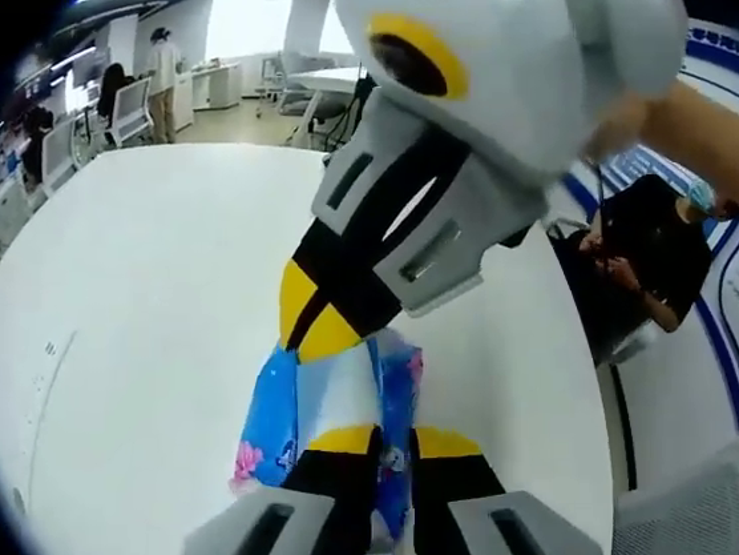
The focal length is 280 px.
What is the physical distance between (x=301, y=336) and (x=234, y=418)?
10.2 cm

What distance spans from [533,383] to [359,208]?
0.738 feet

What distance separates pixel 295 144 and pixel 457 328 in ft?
6.514

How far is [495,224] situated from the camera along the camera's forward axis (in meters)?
0.080

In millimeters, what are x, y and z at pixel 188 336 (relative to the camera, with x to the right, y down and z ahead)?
(-155, 46, 198)

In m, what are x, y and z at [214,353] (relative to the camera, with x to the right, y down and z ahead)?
(-0.125, 0.057, 0.193)

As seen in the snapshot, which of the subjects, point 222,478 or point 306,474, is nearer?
point 306,474

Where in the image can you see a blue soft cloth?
(270, 409)

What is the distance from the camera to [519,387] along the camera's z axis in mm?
207

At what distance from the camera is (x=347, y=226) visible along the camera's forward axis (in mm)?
104

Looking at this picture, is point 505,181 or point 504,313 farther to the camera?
point 504,313

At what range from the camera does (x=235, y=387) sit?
0.178 metres

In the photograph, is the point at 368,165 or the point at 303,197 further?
the point at 303,197

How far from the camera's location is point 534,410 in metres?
0.193

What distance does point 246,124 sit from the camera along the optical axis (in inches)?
105.62

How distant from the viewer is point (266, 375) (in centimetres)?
13.1

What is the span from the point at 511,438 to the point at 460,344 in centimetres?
9.5

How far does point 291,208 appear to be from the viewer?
338 mm

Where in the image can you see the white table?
[144,282]
